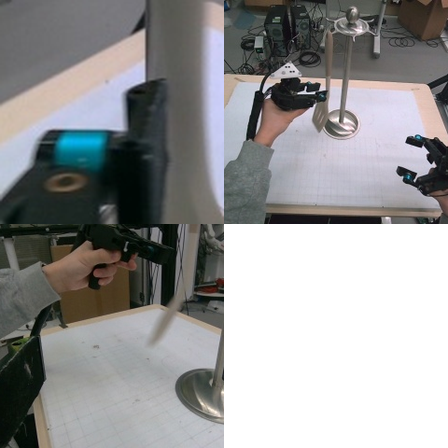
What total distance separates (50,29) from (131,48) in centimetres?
127.5

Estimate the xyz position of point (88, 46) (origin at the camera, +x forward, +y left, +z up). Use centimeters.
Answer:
(169.0, 8.4, 26.2)

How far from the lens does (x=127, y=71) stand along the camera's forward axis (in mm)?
528

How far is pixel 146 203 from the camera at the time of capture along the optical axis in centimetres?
7.4

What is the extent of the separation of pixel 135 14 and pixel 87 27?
237 millimetres

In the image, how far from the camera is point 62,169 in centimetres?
7.3

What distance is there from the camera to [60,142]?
8.0 cm

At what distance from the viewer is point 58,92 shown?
20.19 inches

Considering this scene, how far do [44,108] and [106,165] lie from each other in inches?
16.62

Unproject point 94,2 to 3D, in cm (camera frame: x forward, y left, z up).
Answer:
(196.4, 7.3, 51.2)

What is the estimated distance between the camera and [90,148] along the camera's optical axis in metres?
0.08

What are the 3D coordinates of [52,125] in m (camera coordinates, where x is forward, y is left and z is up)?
(0.457, 0.060, -0.013)

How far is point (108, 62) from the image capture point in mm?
556

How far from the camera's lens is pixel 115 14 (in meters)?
1.88

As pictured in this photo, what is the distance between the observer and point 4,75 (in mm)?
1563
